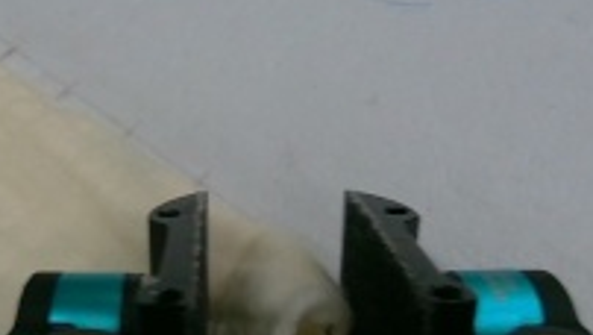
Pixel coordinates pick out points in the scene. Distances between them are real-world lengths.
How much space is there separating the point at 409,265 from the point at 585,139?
7.1cm

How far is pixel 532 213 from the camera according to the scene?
122mm

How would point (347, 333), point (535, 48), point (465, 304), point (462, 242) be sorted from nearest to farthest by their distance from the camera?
point (465, 304) < point (347, 333) < point (462, 242) < point (535, 48)

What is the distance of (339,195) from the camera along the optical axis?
0.404 feet

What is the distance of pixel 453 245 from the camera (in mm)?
118

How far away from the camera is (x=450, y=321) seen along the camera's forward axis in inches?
2.74

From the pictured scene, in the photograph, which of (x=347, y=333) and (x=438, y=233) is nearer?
(x=347, y=333)

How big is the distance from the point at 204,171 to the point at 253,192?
0.011m

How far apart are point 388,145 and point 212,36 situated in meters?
0.047

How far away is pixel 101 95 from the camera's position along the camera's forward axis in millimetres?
135

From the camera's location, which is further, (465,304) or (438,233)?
(438,233)

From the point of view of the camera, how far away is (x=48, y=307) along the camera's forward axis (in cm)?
7.2

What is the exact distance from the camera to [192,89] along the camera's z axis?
13.7 cm

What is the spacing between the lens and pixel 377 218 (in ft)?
0.288

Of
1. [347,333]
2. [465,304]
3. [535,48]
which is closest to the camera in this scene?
[465,304]

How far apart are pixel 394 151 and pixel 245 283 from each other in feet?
0.164

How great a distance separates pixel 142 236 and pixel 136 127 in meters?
0.037

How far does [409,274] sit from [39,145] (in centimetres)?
7.4

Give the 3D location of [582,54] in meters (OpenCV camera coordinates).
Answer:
(0.058, -0.023, 0.143)

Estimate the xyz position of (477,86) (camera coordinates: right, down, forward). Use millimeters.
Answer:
(36, -16, 138)

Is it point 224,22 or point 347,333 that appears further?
point 224,22

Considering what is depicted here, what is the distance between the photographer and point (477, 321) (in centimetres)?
7.5

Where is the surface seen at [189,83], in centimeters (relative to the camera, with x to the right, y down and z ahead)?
(-2.3, -1.8, 13.8)
